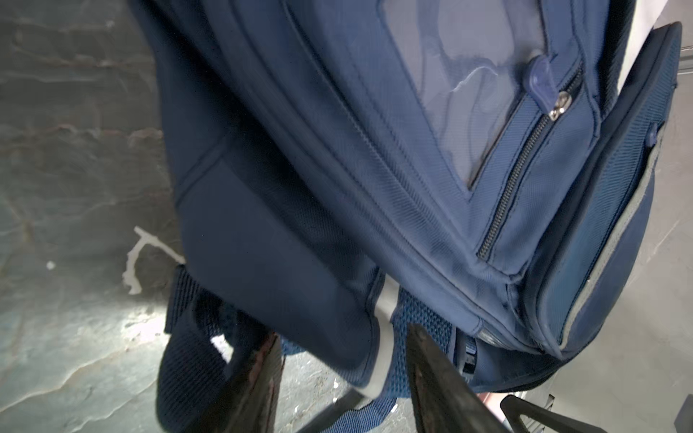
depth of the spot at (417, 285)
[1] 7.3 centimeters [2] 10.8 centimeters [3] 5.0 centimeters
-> 2
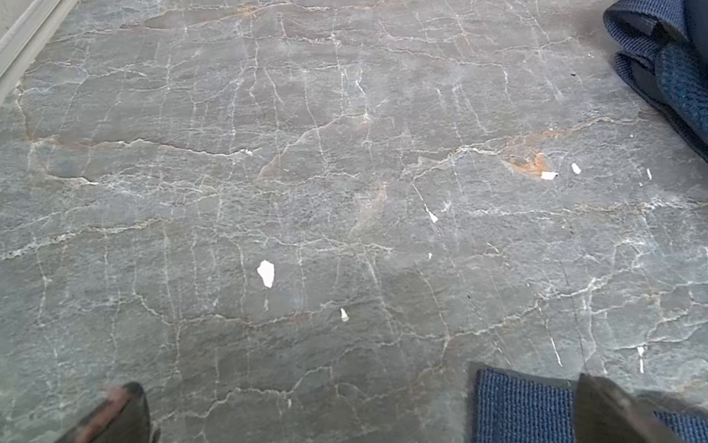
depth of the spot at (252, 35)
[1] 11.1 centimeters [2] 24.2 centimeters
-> 2
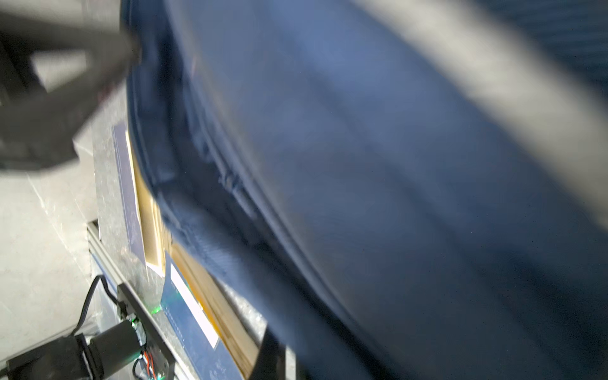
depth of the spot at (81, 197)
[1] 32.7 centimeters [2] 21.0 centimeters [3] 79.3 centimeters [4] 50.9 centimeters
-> 4
